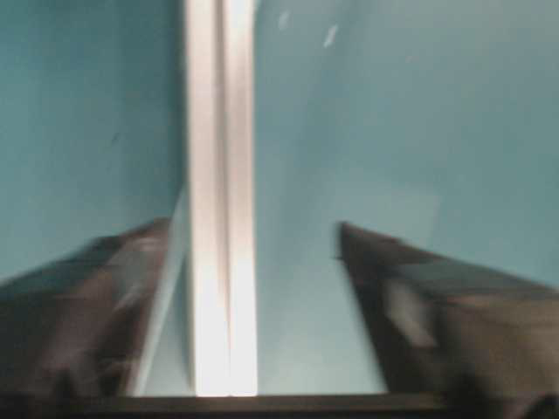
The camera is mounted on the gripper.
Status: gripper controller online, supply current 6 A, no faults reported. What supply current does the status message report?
6 A
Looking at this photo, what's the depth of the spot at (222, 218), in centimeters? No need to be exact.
31cm
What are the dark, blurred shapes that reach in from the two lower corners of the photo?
They appear to be the two fingers of the gripper that carries the camera.
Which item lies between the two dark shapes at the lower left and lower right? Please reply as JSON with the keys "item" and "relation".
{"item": "long pale strip", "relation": "between the two dark shapes"}
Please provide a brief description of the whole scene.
A long, narrow, pale strip with a line along its length runs from the top of the view towards the bottom, against a blue-green background. Dark, blurred shapes occupy both lower corners, and a dark band crosses the bottom edge. A few faint light marks are visible on the background.
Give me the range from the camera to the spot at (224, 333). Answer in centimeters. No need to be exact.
32cm
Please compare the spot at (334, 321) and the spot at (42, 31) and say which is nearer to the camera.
The spot at (42, 31)
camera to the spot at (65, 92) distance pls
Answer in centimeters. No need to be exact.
30cm
